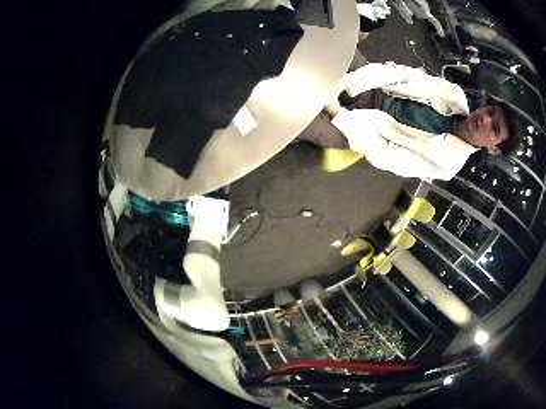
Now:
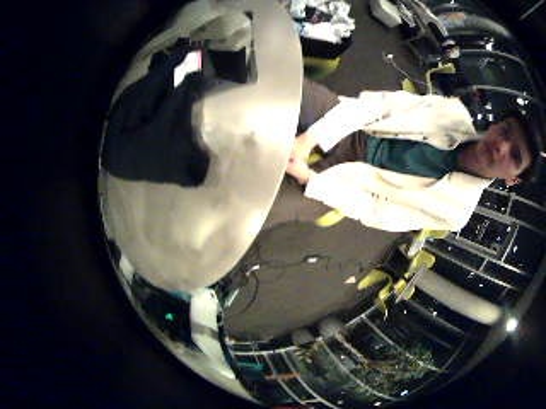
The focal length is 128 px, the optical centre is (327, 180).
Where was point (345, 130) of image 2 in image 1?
[369, 85]
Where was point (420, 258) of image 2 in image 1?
[402, 236]
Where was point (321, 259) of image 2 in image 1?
[314, 216]
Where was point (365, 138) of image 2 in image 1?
[383, 97]
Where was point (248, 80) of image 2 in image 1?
[327, 25]
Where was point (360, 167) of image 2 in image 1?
[379, 114]
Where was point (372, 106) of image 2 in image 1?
[394, 72]
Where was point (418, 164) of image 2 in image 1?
[423, 121]
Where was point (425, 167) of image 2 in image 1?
[428, 125]
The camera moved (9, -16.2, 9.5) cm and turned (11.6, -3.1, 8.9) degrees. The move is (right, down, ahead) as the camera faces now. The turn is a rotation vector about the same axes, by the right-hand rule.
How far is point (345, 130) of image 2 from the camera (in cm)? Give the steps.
In image 1: (369, 85)
Lens distortion: too large to triangulate
Estimated depth ≈ 42.7 cm
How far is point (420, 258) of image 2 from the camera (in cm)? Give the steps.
In image 1: (402, 236)
Lens distortion: too large to triangulate
Estimated depth ≈ 204.6 cm
